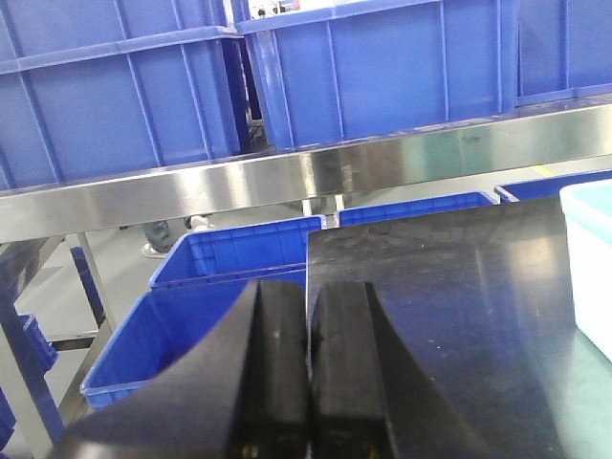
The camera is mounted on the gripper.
Which of pixel [571, 227] and the dark sheet at pixel [459, 288] is at the front, depth-wise?
Pixel [571, 227] is nearer the lens.

Of pixel [469, 438] and pixel [48, 82], which one is farther from the camera?
Pixel [48, 82] is further.

Distance of pixel [338, 101] from the lens? Round it.
Roughly 60 cm.

Straight-line distance, pixel [48, 82] to the dark sheet at pixel [459, 288]? Round it.
It comes to 53 cm.

Estimate how far from the lens pixel [337, 184] is. Round it.
Roughly 57 cm.

I'd like the distance from the camera to pixel [524, 67]. Round it.
Looks like 69 cm.

What is the depth value of pixel [166, 217]? Round it.
Pixel [166, 217] sits about 60 cm away.

